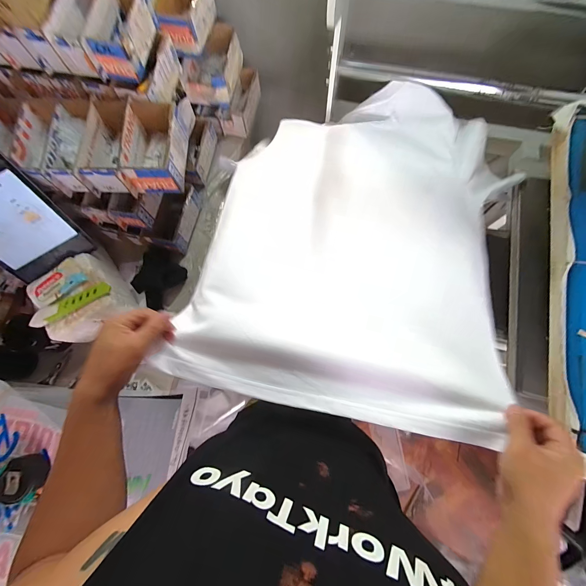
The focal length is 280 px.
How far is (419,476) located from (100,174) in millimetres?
1538

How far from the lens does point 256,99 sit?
2.558 feet

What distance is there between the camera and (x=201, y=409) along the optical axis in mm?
937

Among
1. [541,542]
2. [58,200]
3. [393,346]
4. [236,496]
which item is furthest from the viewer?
[58,200]

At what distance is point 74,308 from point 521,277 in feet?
2.956

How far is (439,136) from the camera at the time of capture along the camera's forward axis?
58.9cm

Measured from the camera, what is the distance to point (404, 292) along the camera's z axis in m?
0.511

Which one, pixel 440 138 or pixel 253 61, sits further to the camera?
pixel 253 61

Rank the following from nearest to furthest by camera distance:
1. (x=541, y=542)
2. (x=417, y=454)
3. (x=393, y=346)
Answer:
1. (x=541, y=542)
2. (x=393, y=346)
3. (x=417, y=454)

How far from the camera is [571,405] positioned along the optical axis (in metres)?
0.389

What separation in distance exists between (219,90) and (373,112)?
1.212 feet

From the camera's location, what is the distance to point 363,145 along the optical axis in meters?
0.592

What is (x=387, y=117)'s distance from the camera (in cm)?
63.7

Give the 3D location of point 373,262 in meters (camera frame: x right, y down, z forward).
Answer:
(0.153, -0.058, 0.528)

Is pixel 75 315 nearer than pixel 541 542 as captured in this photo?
No

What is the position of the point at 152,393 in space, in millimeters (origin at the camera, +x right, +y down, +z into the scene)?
(-315, 224, 623)

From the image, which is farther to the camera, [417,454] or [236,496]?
[417,454]

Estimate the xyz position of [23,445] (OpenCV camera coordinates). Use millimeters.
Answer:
(-494, 280, 509)

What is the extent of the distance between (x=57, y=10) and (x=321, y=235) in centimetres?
58.8

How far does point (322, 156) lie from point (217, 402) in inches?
32.52

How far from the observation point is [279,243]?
0.515 meters

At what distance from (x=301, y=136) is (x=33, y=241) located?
607 mm

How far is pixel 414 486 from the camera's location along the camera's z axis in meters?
1.231
